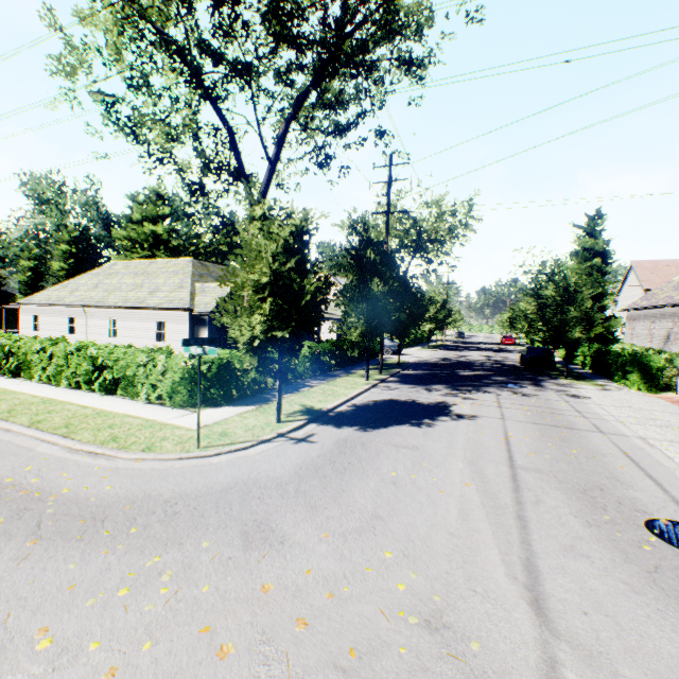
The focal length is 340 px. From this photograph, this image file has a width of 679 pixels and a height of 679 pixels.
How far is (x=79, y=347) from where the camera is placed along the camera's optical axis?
43.0 feet

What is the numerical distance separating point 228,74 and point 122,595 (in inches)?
789

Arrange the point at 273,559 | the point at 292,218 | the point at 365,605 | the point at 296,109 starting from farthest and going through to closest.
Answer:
the point at 296,109
the point at 292,218
the point at 273,559
the point at 365,605

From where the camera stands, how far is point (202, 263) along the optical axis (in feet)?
96.9

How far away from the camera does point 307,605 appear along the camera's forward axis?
3.66m

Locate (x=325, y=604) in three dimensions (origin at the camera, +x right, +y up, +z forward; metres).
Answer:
(-0.16, -2.87, 3.68)

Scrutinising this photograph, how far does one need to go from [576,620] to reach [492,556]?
3.46 ft

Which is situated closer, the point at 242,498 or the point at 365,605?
the point at 365,605

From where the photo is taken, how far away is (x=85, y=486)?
5930 mm

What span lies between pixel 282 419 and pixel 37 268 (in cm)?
6112

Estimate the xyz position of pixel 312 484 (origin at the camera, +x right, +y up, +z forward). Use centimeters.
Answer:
(-50, -270, 633)

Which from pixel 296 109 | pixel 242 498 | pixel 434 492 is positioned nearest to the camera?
pixel 242 498

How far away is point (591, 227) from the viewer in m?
33.3

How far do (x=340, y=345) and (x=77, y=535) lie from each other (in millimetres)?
18531

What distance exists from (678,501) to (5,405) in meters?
16.9

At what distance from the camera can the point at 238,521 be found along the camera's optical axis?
510 centimetres

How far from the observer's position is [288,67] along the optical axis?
53.3 feet

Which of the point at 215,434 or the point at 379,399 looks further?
the point at 379,399

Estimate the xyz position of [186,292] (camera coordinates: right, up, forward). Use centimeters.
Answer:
(-1096, 338, 2428)

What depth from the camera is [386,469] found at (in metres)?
7.12

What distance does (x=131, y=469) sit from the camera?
261 inches

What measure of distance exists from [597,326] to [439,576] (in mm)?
38198

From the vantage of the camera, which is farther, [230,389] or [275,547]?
[230,389]
